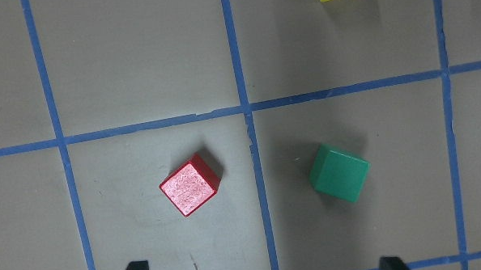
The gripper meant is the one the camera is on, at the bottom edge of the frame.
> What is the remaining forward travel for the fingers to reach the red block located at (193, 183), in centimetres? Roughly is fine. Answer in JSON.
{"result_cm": 26}
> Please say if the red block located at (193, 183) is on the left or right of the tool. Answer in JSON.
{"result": "left"}
